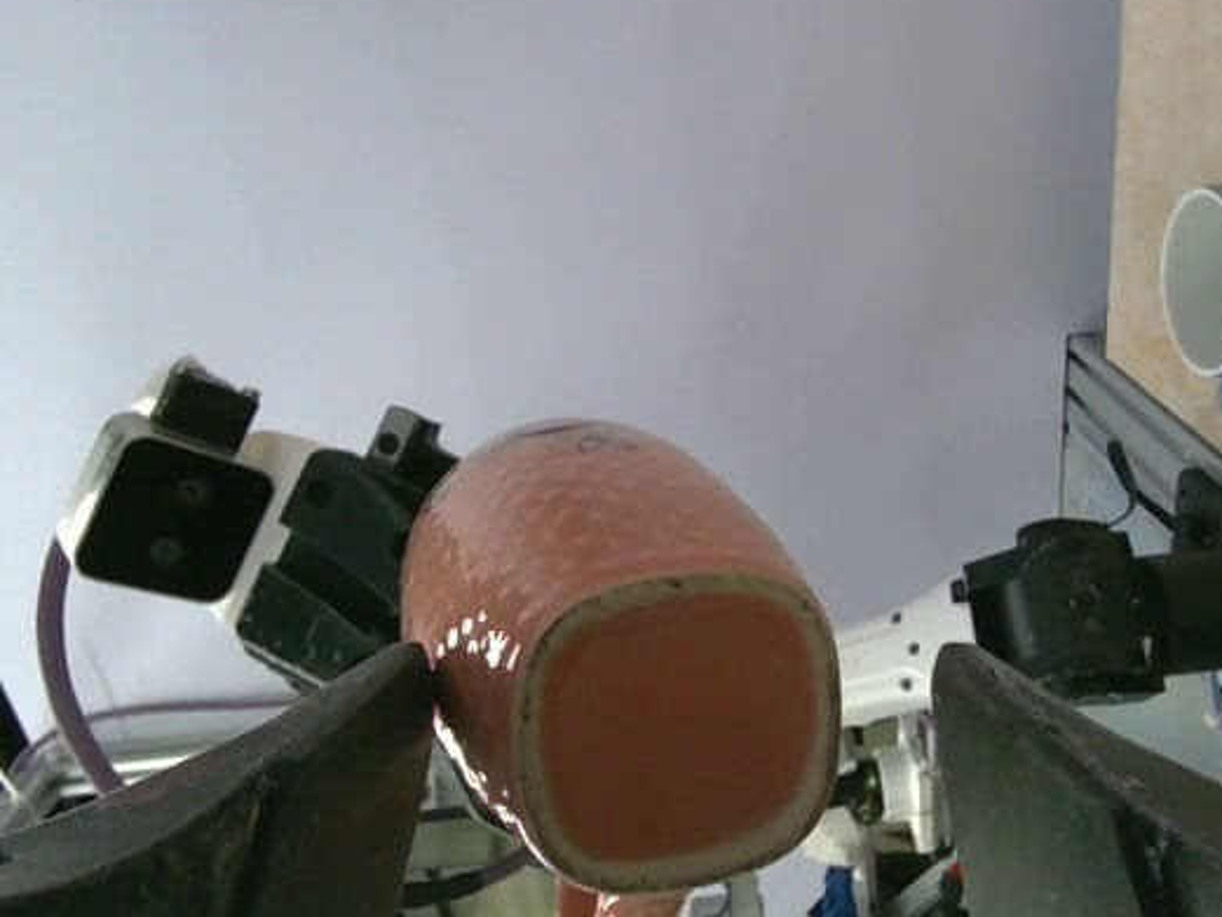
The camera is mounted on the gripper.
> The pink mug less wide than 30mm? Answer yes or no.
No.
